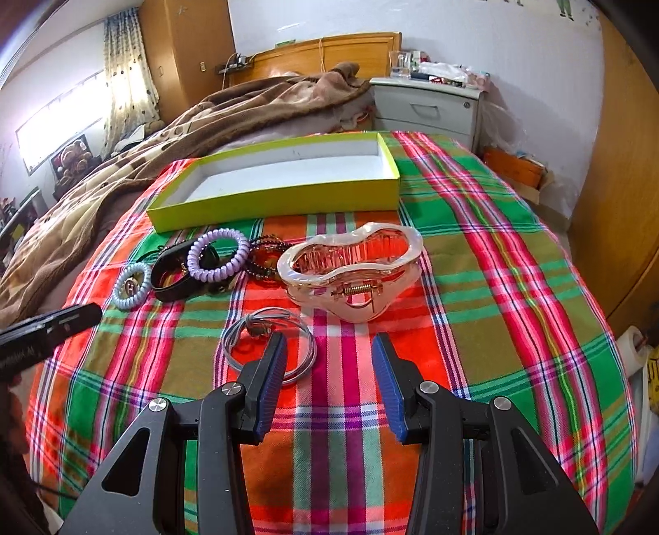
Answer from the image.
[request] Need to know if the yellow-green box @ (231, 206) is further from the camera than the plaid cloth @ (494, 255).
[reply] Yep.
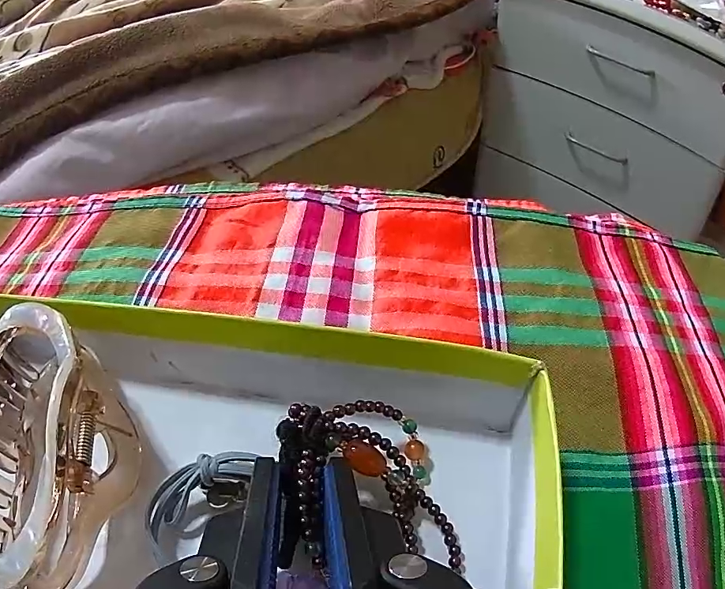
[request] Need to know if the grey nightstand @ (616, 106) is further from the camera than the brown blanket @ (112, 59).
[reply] Yep.
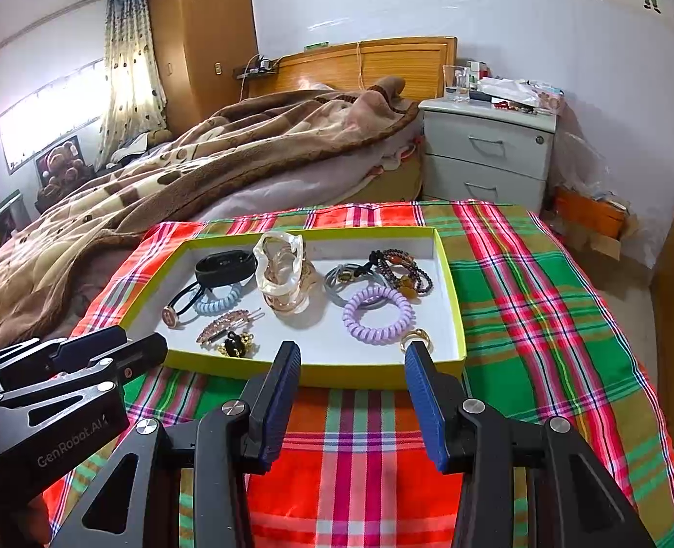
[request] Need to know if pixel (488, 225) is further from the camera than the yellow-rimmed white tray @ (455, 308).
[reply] Yep.
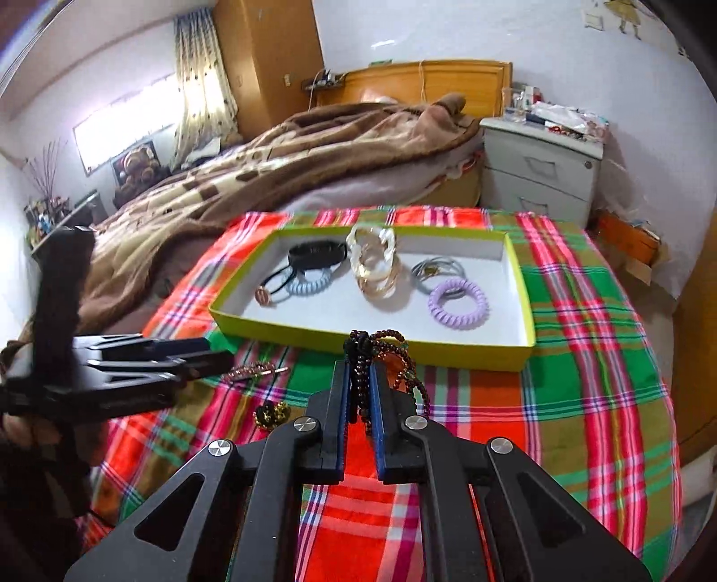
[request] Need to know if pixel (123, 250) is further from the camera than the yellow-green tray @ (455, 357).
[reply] Yep.
